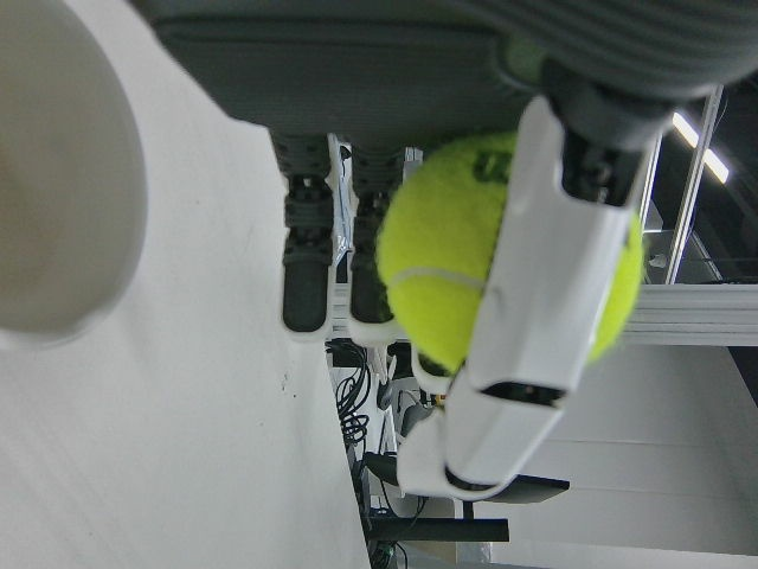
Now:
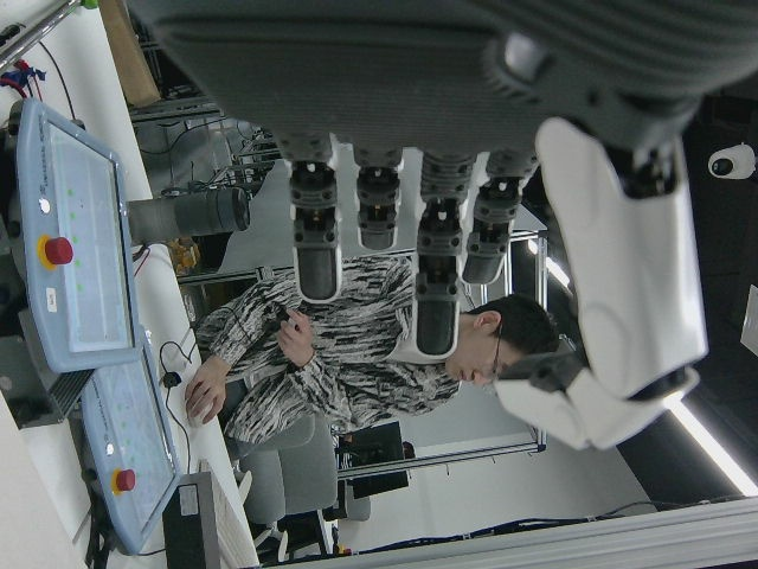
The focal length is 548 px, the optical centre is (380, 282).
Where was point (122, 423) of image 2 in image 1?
hidden
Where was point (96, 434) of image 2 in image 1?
hidden
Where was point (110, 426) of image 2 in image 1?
hidden
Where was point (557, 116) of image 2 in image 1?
on the gripper
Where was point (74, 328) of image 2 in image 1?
hidden
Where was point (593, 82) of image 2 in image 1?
on the gripper
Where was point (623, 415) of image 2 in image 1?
on the gripper
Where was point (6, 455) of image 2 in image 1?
hidden
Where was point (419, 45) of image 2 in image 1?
on the gripper
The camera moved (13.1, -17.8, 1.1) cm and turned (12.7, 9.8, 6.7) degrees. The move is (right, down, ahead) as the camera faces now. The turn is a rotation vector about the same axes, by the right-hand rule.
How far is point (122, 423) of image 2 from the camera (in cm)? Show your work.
In image 1: hidden, so can't triangulate
Depth by eye ≈ 82.3 cm
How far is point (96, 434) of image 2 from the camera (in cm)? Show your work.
In image 1: hidden, so can't triangulate
Depth by eye ≈ 75.0 cm
